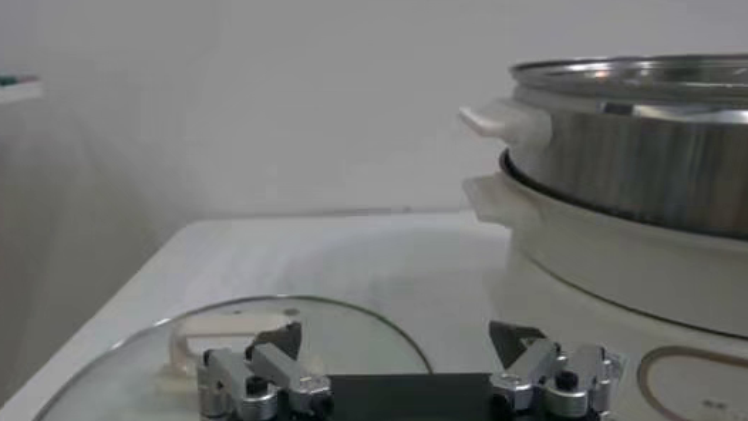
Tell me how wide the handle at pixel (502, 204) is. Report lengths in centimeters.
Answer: about 3.0 centimeters
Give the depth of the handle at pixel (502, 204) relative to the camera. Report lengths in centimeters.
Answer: about 32.3 centimeters
